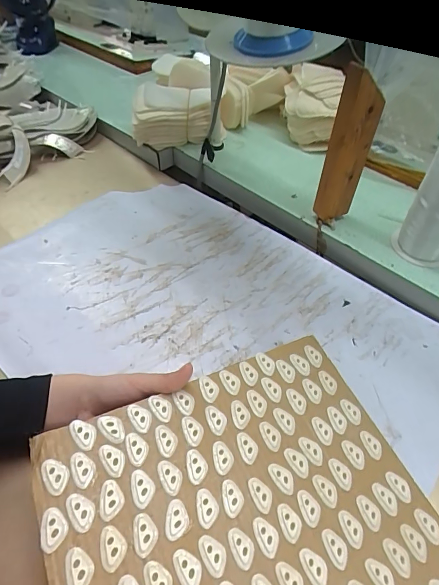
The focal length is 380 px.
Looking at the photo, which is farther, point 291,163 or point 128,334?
point 291,163

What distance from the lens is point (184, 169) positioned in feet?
2.198

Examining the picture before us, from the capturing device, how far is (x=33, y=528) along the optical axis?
32.3 centimetres

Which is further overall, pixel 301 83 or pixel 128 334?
pixel 301 83

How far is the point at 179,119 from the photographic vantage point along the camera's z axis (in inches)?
23.82

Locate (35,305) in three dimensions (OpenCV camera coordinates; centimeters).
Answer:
(-22.8, 1.6, 47.6)

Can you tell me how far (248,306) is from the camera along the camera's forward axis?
481 millimetres

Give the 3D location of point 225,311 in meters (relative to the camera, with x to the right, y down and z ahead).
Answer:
(0.008, 0.024, 0.473)

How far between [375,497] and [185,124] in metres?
0.557

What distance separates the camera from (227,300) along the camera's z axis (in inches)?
19.04

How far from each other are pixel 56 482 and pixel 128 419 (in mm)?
67

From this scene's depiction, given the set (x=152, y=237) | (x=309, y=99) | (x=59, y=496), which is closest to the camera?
(x=59, y=496)

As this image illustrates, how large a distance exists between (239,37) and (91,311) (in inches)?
13.10

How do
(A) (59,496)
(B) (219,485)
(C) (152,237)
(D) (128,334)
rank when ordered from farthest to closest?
(C) (152,237) > (D) (128,334) > (B) (219,485) > (A) (59,496)

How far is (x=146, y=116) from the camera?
0.606 m

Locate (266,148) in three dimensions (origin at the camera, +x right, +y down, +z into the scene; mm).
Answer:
(82, -254, 680)

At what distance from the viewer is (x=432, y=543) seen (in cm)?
30.5

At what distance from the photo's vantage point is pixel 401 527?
308 mm

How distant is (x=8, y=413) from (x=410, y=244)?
1.620 ft

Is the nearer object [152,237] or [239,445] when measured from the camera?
[239,445]

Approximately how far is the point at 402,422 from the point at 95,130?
687 mm

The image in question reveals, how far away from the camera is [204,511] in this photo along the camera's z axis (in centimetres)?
28.6

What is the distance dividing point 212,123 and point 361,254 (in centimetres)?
30.6
